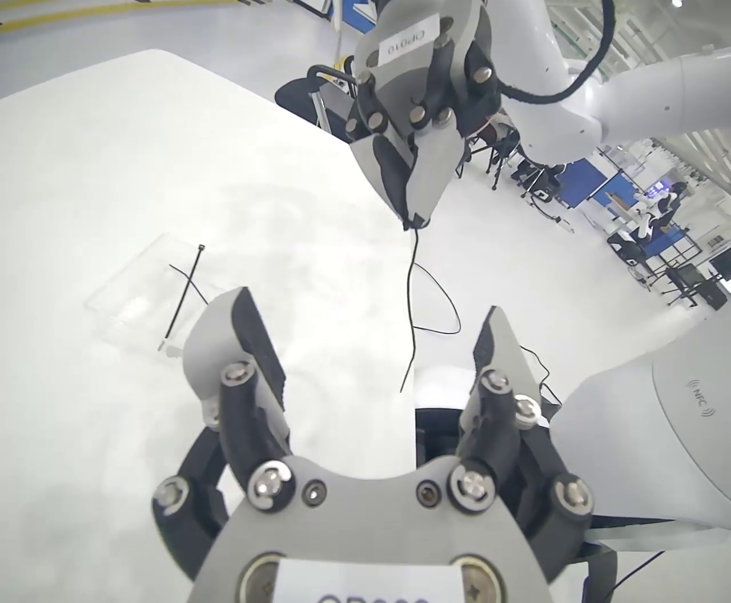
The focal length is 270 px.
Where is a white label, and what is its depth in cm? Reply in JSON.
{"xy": [409, 43], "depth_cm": 12.6}
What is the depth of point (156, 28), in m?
1.81
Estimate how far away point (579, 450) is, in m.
0.34
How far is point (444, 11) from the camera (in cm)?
12.1
